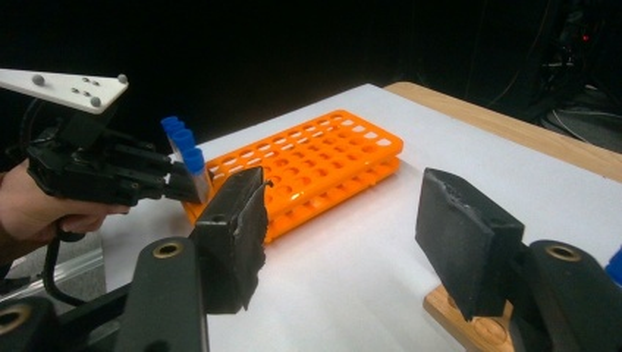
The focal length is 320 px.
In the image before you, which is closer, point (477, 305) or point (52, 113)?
point (477, 305)

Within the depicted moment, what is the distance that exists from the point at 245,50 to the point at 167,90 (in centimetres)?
29.2

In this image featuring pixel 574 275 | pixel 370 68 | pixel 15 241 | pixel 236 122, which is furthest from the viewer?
pixel 370 68

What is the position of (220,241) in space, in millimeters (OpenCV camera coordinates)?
(-20, 15, 70)

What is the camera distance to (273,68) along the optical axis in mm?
1170

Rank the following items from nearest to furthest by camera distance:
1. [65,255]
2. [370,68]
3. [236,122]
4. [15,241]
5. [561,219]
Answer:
[15,241], [561,219], [236,122], [65,255], [370,68]

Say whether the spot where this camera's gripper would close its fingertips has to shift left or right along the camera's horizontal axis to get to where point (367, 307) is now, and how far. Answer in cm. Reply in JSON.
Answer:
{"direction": "right", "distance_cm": 3.8}

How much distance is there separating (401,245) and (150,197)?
0.234 m

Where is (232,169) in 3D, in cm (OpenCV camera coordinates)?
(-8.9, -0.7, 36.4)

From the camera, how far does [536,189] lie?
1.136 feet

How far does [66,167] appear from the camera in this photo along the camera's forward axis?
0.240 metres

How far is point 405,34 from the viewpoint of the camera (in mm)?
1490

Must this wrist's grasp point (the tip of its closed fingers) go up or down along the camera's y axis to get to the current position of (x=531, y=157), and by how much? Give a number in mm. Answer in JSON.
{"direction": "up", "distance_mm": 29}

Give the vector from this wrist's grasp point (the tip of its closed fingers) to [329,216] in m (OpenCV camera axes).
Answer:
(0.012, 0.038, 0.238)

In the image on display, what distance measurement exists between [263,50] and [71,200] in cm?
96.9

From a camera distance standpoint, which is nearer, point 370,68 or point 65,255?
point 65,255

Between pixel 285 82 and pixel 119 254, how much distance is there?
3.285 feet

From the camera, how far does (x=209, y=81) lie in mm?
1020

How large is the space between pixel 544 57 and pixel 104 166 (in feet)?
5.774

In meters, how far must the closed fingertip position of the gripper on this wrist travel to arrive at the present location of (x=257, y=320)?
0.195

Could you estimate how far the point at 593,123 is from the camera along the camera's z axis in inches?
61.17

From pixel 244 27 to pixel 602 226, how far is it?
1027 mm

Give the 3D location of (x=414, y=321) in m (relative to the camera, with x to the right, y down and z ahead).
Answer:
(0.081, 0.114, 0.246)

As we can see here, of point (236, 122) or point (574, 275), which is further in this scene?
point (236, 122)

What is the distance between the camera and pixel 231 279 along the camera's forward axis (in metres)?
0.073

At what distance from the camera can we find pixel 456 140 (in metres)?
0.441

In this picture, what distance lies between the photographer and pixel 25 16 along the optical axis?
2.250 ft
